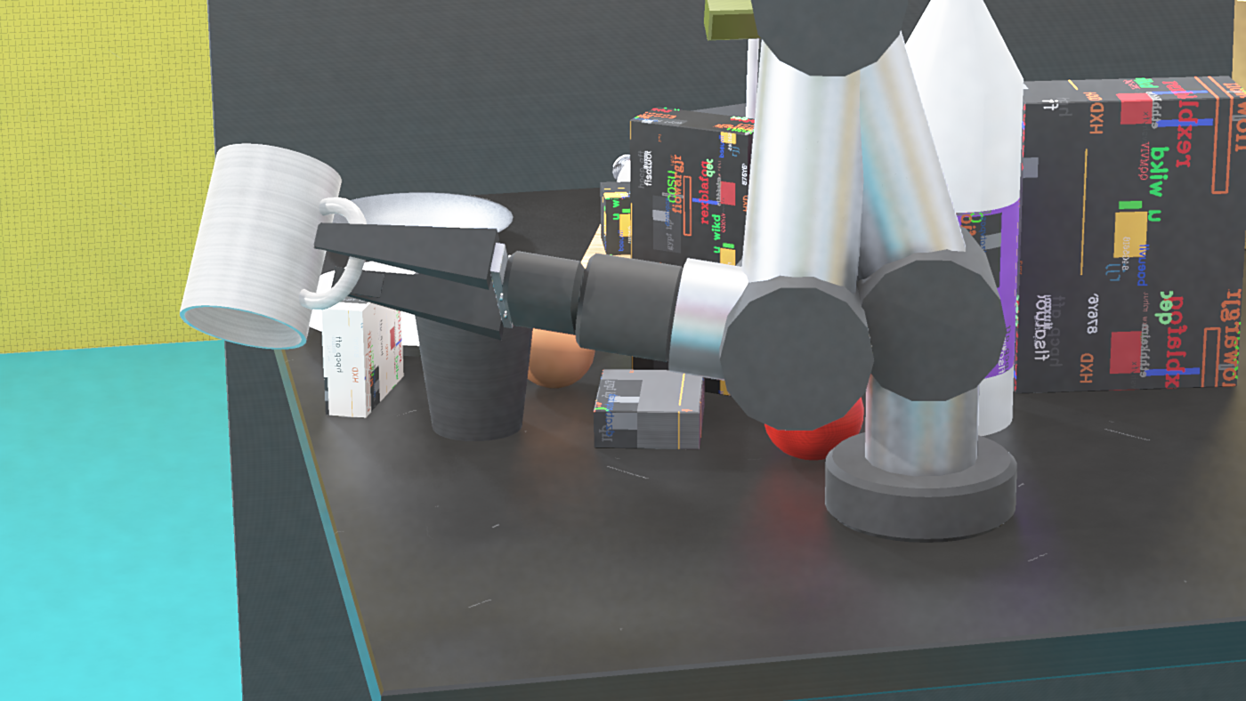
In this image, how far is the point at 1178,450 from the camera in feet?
6.74

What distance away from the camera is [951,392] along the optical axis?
1882mm

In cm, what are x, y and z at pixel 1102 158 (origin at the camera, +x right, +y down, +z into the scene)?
(32.1, -12.9, 211.3)

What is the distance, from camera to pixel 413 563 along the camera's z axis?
1880mm

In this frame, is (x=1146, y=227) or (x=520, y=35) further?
(x=520, y=35)

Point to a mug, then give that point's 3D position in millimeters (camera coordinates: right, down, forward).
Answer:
[265, 247], at (-213, -61, 1876)

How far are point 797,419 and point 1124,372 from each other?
394 mm

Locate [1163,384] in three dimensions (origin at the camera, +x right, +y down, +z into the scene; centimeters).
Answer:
(37.2, 2.4, 216.8)

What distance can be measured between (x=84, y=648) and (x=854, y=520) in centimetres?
200.0

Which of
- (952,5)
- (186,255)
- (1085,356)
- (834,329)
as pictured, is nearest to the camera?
(834,329)

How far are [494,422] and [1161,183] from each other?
0.48m

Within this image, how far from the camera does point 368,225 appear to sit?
186.6cm

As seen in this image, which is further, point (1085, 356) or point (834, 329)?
point (1085, 356)

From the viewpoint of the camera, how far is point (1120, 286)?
7.030ft

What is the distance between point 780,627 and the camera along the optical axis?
5.858ft

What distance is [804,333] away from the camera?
1835 millimetres

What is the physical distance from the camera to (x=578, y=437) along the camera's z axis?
2.09 m

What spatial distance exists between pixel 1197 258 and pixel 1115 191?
7.6 cm
